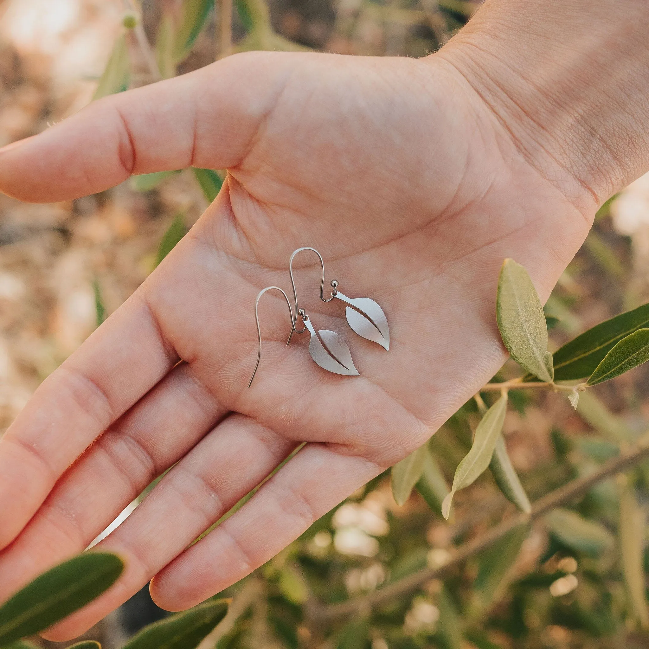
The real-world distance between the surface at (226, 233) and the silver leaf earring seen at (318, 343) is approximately 3.6 cm.
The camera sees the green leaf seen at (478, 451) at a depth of 20.1 cm.
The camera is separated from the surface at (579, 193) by 22.9 cm.
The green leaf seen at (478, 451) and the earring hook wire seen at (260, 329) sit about 6.5 cm from each other.
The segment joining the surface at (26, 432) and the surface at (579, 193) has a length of 14.6 cm.
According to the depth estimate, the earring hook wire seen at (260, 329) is 23.3 cm from the camera.
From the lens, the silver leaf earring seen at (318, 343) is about 23.1 cm away.
